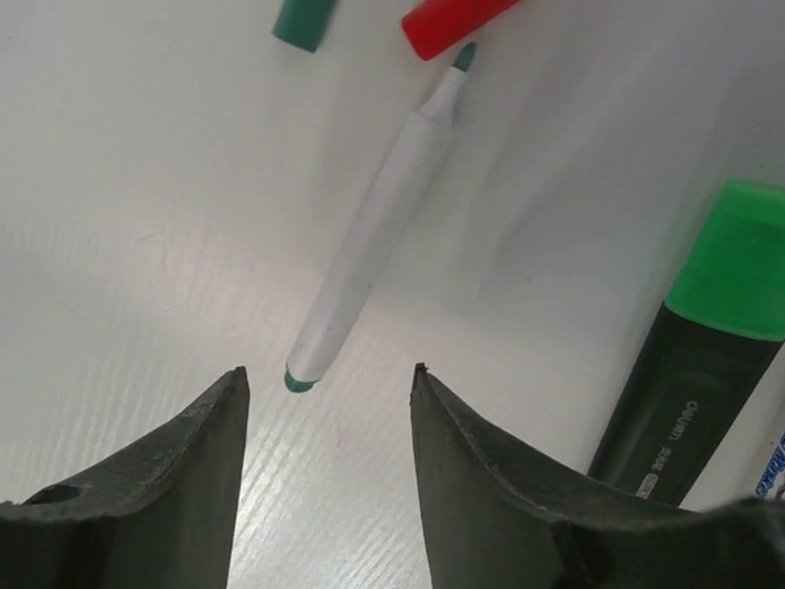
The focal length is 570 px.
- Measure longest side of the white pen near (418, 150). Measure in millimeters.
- It comes to about 111mm.
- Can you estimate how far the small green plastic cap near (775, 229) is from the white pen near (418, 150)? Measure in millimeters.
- Approximately 82mm.
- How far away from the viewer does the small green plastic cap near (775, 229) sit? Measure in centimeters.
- 12cm or so.
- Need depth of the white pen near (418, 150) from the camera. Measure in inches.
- About 6in from the camera.
